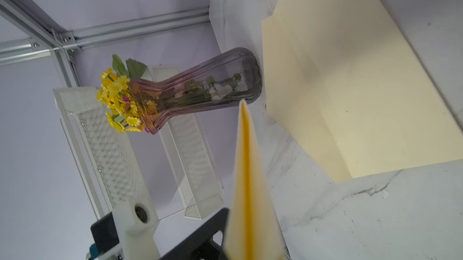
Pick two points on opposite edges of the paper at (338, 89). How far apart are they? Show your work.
True size: about 13.6 cm
Edges: (282, 124), (410, 46)
Size in the image = sqrt((410 - 282)^2 + (124 - 46)^2) = 150 px
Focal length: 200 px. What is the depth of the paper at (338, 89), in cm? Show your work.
Distance from the camera = focal length * true size / size in the image = 200 * 13.6 / 150 = 18.1 cm
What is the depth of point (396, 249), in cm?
20.0
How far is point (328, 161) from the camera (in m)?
0.24
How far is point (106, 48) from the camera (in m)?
0.53
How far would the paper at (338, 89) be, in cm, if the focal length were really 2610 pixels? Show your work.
Distance from the camera = focal length * true size / size in the image = 2610 * 13.6 / 150 = 236.6 cm
